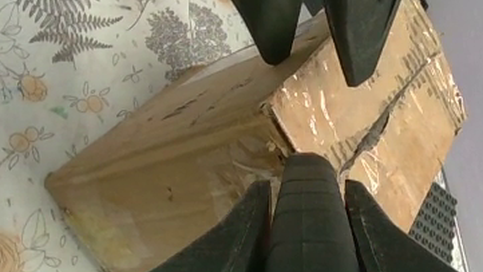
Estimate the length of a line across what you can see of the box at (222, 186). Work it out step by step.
Actual span ≈ 26.6 cm
Opposite edges: (89, 247), (452, 82)
Span in the image = √((452 − 89)² + (247 − 82)²) = 399 px
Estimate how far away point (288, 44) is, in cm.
27.3
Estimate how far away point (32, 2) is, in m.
0.368
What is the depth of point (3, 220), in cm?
32.6
